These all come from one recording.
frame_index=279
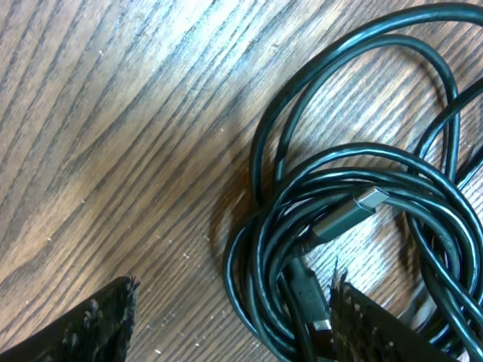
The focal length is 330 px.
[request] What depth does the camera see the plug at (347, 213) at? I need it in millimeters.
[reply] Approximately 115 mm.
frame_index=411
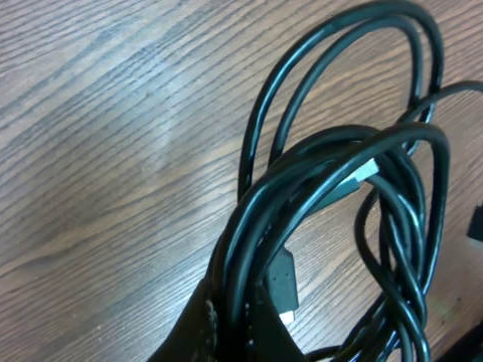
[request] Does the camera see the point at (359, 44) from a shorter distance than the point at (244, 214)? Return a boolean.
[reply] False
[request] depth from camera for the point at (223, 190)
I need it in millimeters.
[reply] Approximately 294 mm.
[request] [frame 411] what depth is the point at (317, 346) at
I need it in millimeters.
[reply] Approximately 347 mm.
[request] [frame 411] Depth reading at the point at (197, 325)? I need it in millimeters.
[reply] Approximately 66 mm.
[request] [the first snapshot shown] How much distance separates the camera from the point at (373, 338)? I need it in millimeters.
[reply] Approximately 69 mm.
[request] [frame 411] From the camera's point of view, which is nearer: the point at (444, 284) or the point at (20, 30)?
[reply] The point at (20, 30).
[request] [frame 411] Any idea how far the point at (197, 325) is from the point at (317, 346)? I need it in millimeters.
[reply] Approximately 330 mm.
